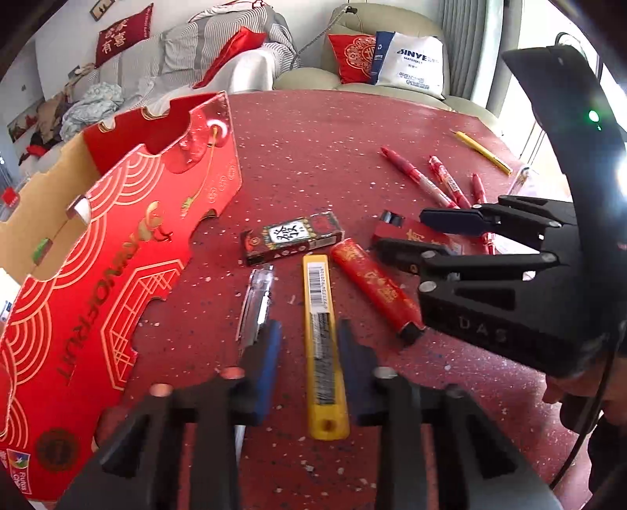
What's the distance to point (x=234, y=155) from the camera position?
Looks like 17.4 cm.
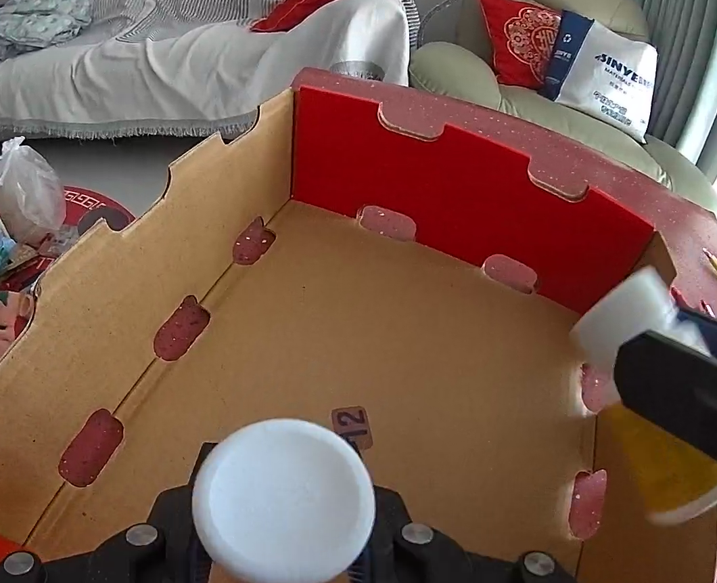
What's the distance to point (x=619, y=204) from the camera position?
Looks like 21.3 cm.
